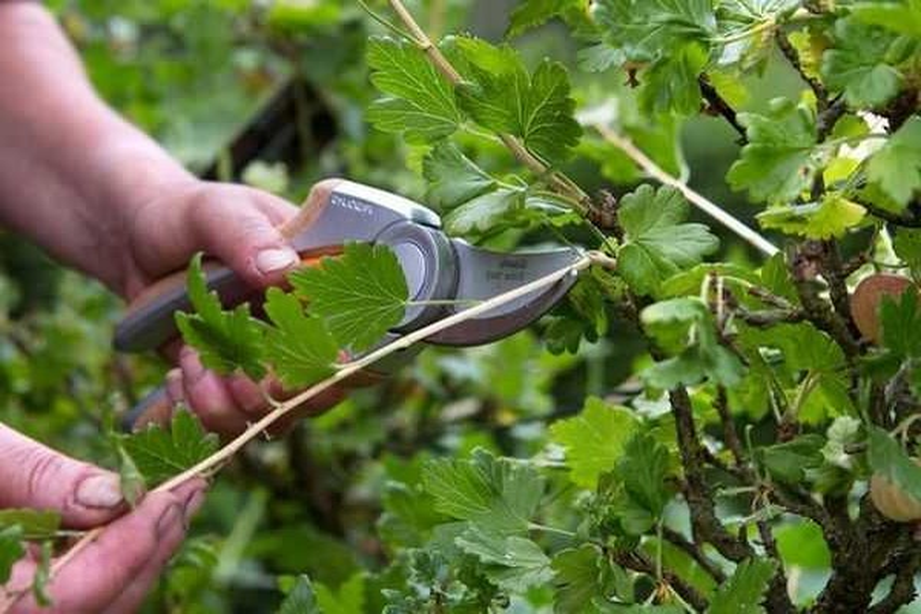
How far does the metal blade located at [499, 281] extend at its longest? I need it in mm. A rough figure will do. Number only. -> 71
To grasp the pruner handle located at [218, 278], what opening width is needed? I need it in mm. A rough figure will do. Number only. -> 23
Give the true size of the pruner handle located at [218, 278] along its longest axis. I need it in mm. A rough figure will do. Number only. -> 135
